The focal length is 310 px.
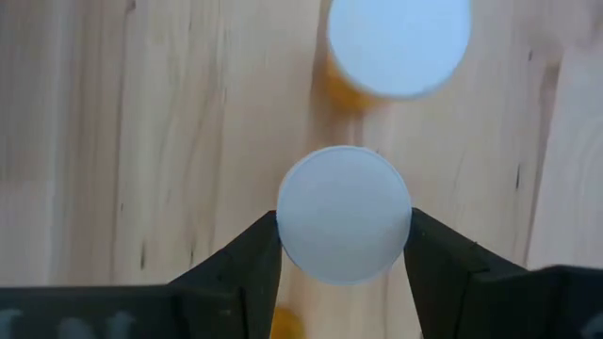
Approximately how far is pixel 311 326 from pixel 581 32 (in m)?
0.21

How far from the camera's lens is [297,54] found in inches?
6.23

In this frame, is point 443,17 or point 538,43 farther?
point 538,43

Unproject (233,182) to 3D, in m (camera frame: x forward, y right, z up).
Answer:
(0.162, -0.038, -0.005)

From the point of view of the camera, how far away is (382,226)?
0.305 ft

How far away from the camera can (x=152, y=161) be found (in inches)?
6.34

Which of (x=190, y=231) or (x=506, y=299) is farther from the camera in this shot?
(x=190, y=231)

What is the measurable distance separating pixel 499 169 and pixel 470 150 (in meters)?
0.02

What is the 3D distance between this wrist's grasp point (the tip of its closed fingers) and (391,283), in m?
0.08

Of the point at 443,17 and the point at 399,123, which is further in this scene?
the point at 399,123

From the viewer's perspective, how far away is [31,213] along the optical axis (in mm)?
162

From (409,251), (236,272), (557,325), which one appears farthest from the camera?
(409,251)

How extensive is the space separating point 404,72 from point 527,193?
12.2 centimetres

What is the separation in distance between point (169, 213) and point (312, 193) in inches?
4.09

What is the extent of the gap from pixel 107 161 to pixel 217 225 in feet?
0.22

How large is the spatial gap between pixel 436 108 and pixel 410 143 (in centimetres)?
2.3

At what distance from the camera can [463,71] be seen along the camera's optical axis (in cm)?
16.0

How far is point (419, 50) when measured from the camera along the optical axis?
94 mm

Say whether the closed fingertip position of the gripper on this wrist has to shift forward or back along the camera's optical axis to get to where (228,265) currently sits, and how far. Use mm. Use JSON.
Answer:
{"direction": "back", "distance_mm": 44}

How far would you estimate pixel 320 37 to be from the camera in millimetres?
158

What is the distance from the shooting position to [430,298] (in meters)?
0.07

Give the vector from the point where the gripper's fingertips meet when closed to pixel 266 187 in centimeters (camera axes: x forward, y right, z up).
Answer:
(5.3, -3.1, 1.0)

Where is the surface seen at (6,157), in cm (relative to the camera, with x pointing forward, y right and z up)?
(16.0, -15.8, 0.8)

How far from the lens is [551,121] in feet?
0.53

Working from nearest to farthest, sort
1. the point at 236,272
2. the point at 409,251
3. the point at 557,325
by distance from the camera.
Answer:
the point at 557,325 → the point at 236,272 → the point at 409,251

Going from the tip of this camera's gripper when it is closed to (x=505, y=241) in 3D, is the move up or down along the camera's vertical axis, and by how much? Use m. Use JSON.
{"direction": "down", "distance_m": 0.020}

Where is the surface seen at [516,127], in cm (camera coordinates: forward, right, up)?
(16.2, 11.4, 2.4)
